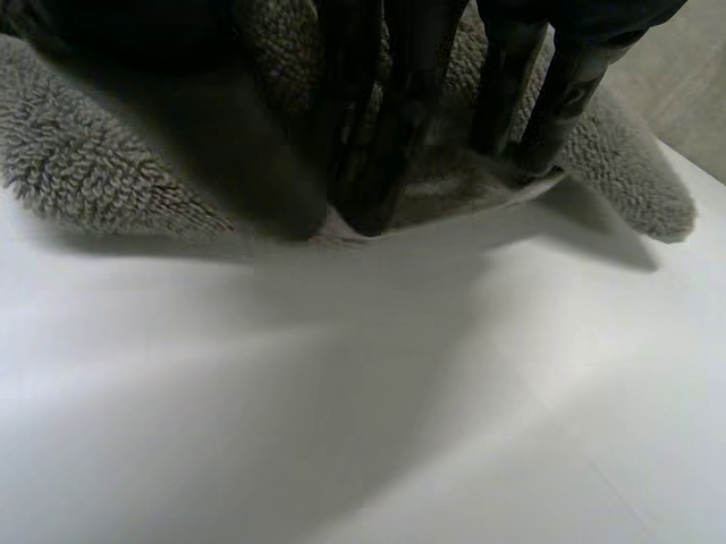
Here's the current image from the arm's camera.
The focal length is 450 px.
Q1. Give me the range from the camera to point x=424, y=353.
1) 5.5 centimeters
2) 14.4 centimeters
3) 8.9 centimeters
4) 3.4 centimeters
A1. 2

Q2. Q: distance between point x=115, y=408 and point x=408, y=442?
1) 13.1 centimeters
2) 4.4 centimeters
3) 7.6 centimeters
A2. 3

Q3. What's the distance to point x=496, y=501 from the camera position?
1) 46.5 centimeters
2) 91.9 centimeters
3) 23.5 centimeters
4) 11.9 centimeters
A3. 4

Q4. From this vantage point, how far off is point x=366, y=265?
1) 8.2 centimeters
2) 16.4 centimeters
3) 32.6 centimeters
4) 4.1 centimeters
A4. 2

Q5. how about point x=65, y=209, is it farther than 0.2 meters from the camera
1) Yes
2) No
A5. 2

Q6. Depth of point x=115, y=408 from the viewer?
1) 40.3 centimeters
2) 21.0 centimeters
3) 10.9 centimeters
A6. 3

